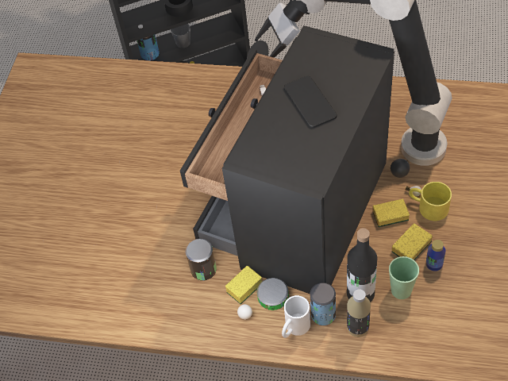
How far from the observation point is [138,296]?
2.412m

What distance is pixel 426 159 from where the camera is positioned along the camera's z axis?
8.412 feet

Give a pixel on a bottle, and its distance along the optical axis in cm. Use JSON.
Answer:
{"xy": [436, 255], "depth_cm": 232.6}

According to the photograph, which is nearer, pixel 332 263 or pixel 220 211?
pixel 332 263

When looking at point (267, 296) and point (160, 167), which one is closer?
point (267, 296)

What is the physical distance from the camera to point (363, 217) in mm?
2502

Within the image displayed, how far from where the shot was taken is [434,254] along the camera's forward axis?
7.629ft

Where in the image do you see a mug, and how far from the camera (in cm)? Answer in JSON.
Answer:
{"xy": [433, 200], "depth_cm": 251.3}

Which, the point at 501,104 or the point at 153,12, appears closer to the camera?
the point at 501,104

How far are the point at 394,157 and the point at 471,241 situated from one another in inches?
14.04

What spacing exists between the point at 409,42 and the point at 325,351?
2.720 ft

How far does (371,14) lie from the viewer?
161.17 inches

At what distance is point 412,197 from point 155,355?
120.7 centimetres

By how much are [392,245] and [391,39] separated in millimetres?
1812

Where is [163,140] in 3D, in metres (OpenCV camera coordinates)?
(-0.284, -0.157, 2.726)

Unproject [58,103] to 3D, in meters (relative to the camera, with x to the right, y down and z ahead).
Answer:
(-0.638, -0.283, 2.849)

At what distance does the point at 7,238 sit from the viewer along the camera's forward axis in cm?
255.8

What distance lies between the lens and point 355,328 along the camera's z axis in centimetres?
224.9

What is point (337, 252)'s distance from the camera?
232.8 cm
